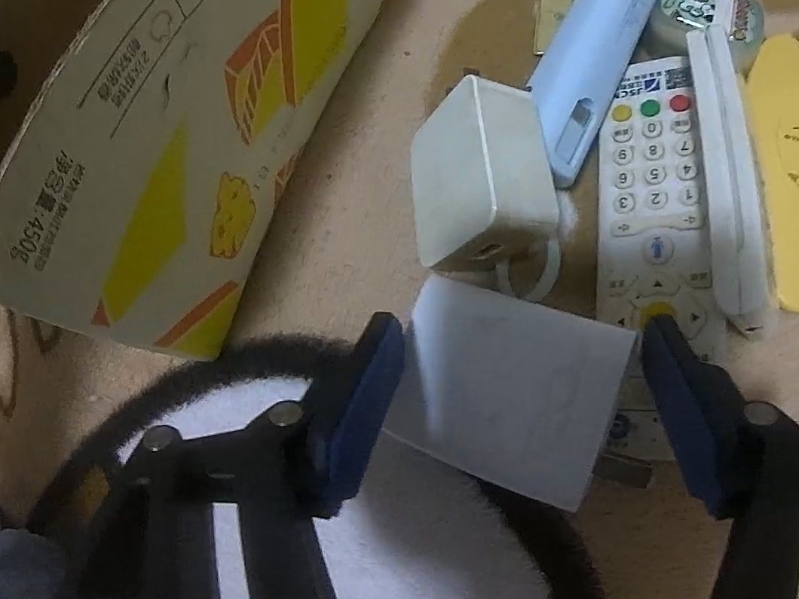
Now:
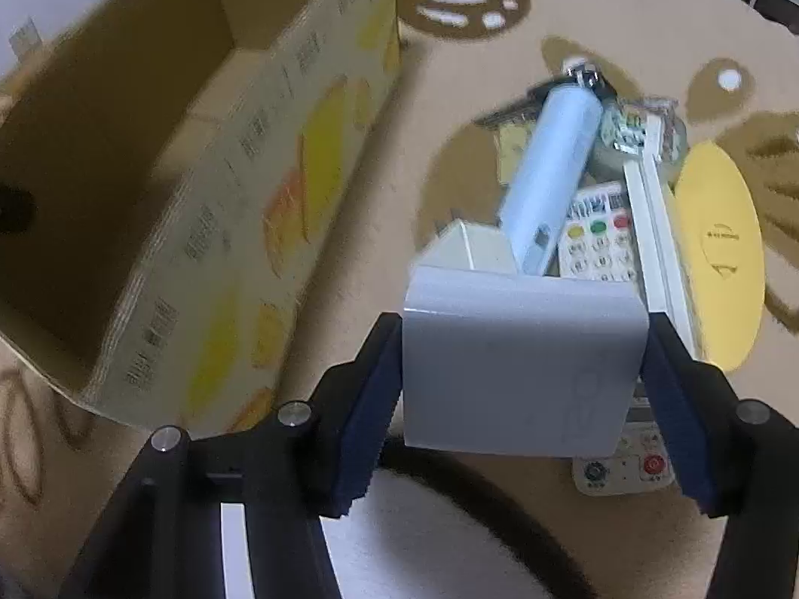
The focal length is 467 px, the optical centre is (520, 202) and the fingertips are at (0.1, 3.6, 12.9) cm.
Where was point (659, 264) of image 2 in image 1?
[726, 157]
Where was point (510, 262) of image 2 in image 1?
[536, 136]
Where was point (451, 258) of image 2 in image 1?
[457, 115]
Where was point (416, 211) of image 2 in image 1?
[431, 78]
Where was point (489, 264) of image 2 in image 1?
[504, 129]
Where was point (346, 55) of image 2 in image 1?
out of view
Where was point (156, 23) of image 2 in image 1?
out of view
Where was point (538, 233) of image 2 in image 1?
[577, 107]
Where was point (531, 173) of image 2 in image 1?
[571, 37]
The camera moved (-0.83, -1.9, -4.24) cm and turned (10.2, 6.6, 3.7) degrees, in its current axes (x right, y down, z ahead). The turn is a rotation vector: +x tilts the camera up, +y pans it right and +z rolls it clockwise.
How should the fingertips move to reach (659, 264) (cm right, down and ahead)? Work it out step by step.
In image 1: (726, 157)
Lens distortion: too large to triangulate
Estimated depth ≈ 17.8 cm
Right of the camera ≈ 5.5 cm
Down from the camera ≈ 2.5 cm
Offset = (right, down, depth) - fingertips = (5.5, 2.5, 17.8) - (0.1, 3.6, 12.9) = (5.4, -1.1, 4.9) cm
Would closing now pinch that exact spot? no
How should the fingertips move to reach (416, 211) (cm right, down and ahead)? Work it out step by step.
In image 1: (431, 78)
Lens distortion: small
Without the rotation = (431, 78) rotated by (-10.2, -6.6, -3.7) degrees = (372, 169)
Shift in x = 372 - 416 = -44 px
Pixels from centre = 372 - 520 = -148 px
Depth = (focal length · move right - pixels from centre · move ahead) / shift = (467 · (-0.83) - (-148) · (-4.24)) / (-44) = (-387.61 - 627.52) / (-44) = -1015.13 / (-44) = 23.1 cm
Right of the camera = (x - centre x) · depth / focal length = (416 - 520) · 23.1 / 467 = -5.1 cm
Down from the camera = (y - centre y) · depth / focal length = (211 - 202) · 23.1 / 467 = 0.4 cm
Offset = (right, down, depth) - fingertips = (-5.1, 0.4, 23.1) - (0.1, 3.6, 12.9) = (-5.2, -3.2, 10.2) cm
Would closing now pinch that exact spot? no
